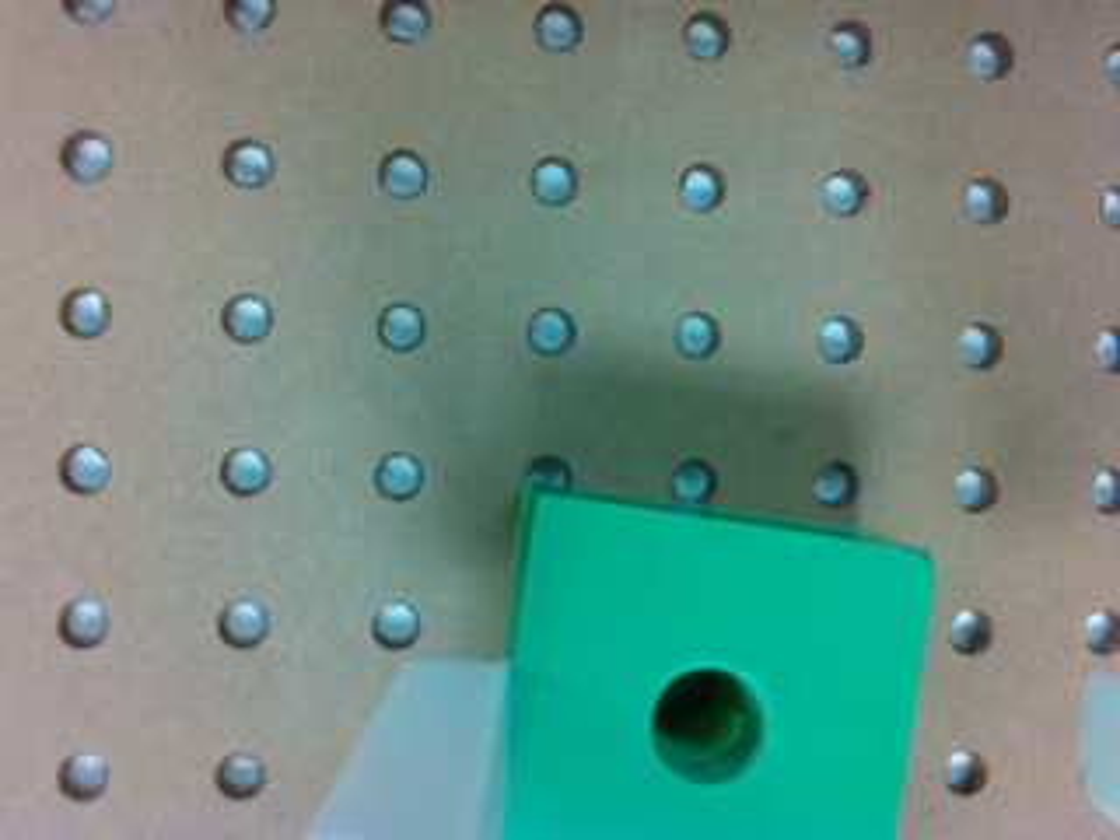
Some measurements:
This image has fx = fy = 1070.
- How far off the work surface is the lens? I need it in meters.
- Approx. 0.182 m.
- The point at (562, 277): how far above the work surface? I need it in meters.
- Approx. 0.000 m.
